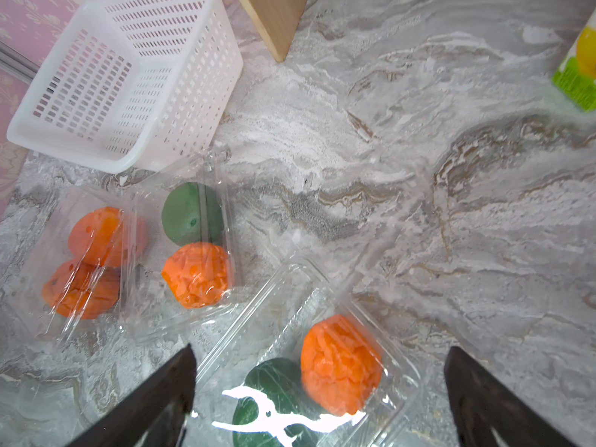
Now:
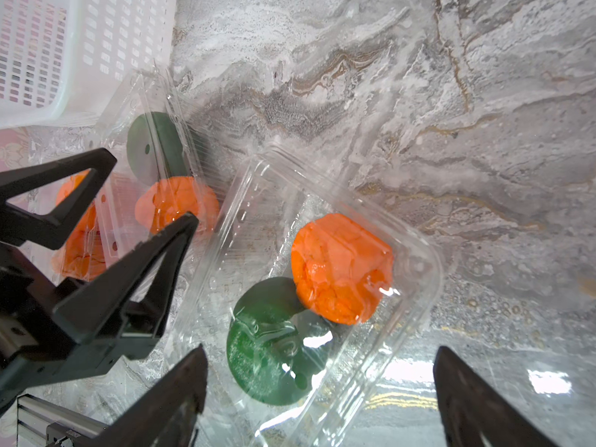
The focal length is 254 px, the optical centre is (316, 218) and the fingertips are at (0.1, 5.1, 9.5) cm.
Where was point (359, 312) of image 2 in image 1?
[352, 408]
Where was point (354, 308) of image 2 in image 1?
[349, 404]
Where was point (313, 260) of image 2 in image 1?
[323, 356]
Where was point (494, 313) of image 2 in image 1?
[453, 425]
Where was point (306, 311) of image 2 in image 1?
[308, 397]
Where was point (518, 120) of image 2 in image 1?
[480, 279]
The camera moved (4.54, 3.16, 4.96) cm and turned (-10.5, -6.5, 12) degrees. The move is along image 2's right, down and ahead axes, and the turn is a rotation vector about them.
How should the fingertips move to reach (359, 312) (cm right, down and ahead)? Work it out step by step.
Same point in image 1: (352, 408)
Lens distortion: small
Corrected for the turn = (352, 408) rotated by (10.5, 6.5, -12) degrees = (408, 335)
Parallax in x = 408 − 359 = 49 px
Pixels from centre = 408 − 316 = 92 px
Depth = (focal length × move right − pixels from centre × move ahead) / parallax = (254 × 4.54 − 92 × 4.96) / 49 = (1153.16 − 456.32) / 49 = 696.84 / 49 = 14.2 cm
Right of the camera ≈ 2.4 cm
Down from the camera ≈ 5.0 cm
Offset = (right, down, depth) − fingertips = (2.4, 5.0, 14.2) − (0.1, 5.1, 9.5) = (2.3, -0.1, 4.7) cm
Would closing now pinch that exact spot? no
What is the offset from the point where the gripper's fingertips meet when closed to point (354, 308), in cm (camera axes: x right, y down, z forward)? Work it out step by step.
Same point in image 1: (349, 404)
Lens distortion: small
Corrected for the turn = (349, 404) rotated by (10.5, 6.5, -12) degrees = (405, 332)
Parallax in x = 405 − 354 = 51 px
Pixels from centre = 405 − 316 = 89 px
Depth = (focal length × move right − pixels from centre × move ahead) / parallax = (254 × 4.54 − 89 × 4.96) / 51 = (1153.16 − 441.44) / 51 = 711.72 / 51 = 14.0 cm
Right of the camera ≈ 2.1 cm
Down from the camera ≈ 4.6 cm
Offset = (right, down, depth) − fingertips = (2.1, 4.6, 14.0) − (0.1, 5.1, 9.5) = (2.0, -0.5, 4.5) cm
Would closing now pinch that exact spot? no
